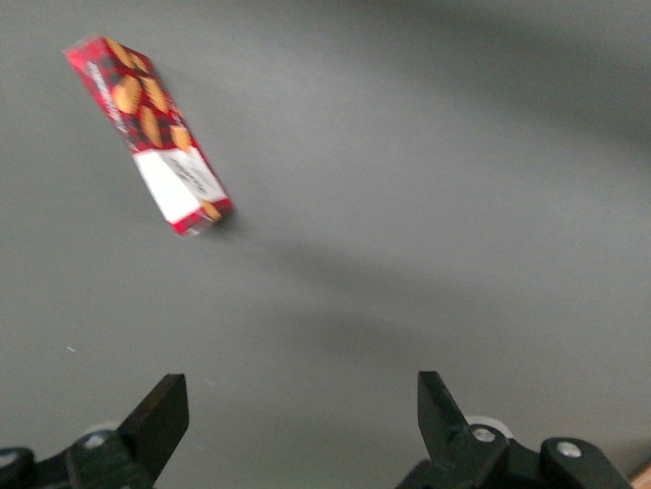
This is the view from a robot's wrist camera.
<question>Please determine whether the point at <120, 164> is closer to the camera than the point at <444, 398>. True or false?</question>
<answer>false</answer>
<question>Depth reading at the point at <331, 35>?</question>
<answer>about 479 millimetres</answer>
<question>From the camera, how far is the point at <281, 254>?</question>
<answer>about 536 millimetres</answer>
<question>Can you tell how far the point at <166, 192> is from the camera?</question>
<answer>about 417 millimetres</answer>
<question>distance from the point at <238, 145> to the point at <120, 164>?</question>
<answer>about 157 millimetres</answer>
<question>Estimate the distance from the camera to the point at <78, 328>.</question>
<answer>about 559 millimetres</answer>
